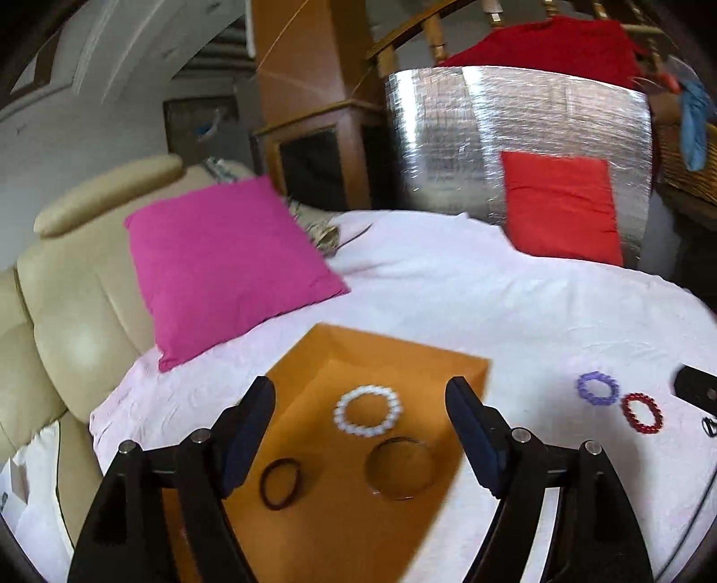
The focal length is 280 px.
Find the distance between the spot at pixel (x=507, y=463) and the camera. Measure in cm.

It's 6.3 cm away.

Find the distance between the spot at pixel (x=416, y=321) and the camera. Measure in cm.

It's 41.1 cm away.

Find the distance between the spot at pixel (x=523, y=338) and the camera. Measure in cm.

It's 32.8 cm away.

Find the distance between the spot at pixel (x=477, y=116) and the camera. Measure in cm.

It's 71.4 cm away.

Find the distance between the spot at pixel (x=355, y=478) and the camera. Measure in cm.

It's 20.9 cm away.

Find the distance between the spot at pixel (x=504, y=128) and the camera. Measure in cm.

It's 69.2 cm away.

